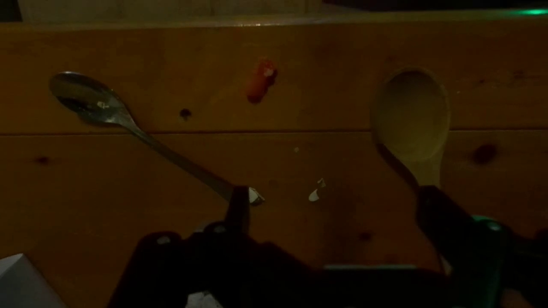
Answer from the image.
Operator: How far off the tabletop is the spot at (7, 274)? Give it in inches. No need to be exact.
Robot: Measured up from the tabletop, the spot at (7, 274) is at 1 inch.
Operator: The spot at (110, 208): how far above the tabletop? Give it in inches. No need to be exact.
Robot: The spot at (110, 208) is 0 inches above the tabletop.
